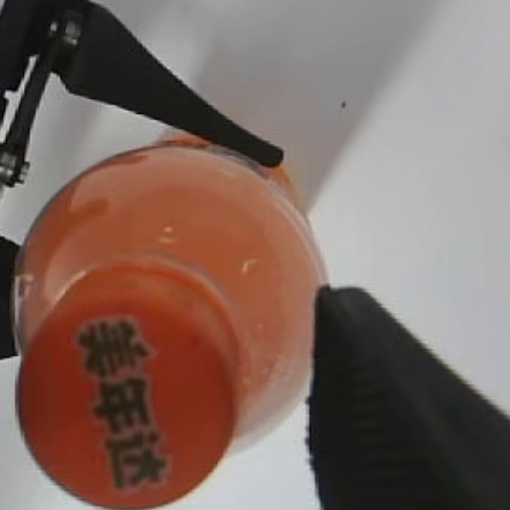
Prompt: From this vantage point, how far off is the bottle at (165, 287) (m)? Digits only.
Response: 0.125

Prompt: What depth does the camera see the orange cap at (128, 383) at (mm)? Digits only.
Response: 120

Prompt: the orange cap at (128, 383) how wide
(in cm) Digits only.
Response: 2.9

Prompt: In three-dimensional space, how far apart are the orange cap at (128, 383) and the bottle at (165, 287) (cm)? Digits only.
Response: 1.4

